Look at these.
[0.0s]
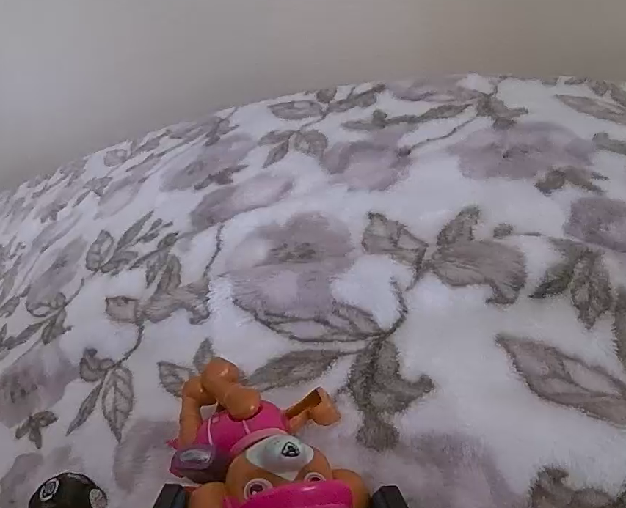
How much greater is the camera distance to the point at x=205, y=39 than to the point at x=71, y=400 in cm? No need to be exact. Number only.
20
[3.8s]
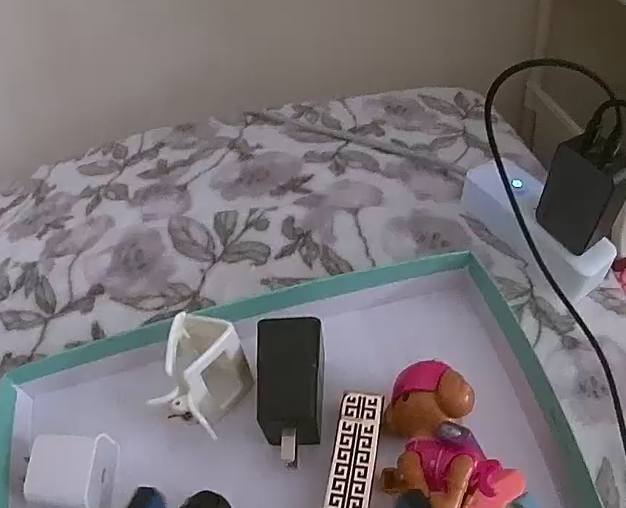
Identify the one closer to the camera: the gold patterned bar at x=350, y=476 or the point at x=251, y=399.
gold patterned bar at x=350, y=476
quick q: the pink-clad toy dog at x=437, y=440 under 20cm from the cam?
Yep
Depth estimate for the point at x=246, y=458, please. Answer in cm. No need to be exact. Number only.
20
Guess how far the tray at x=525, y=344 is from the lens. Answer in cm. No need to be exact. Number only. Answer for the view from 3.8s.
21
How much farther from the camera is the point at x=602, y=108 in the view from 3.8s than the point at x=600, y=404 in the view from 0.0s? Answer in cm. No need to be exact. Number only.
9
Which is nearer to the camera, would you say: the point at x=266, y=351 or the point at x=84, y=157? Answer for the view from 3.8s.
point at x=266, y=351
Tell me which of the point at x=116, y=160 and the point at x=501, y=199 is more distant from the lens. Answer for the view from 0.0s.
point at x=116, y=160
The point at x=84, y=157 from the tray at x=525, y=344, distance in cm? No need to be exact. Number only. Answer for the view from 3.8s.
44
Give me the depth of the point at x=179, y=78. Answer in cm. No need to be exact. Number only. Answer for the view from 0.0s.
42
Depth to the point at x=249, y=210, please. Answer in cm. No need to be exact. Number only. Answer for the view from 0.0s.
25
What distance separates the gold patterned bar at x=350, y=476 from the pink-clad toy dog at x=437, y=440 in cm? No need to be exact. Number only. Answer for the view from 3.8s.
4
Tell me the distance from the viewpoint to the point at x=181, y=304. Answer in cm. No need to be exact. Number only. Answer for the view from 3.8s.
28
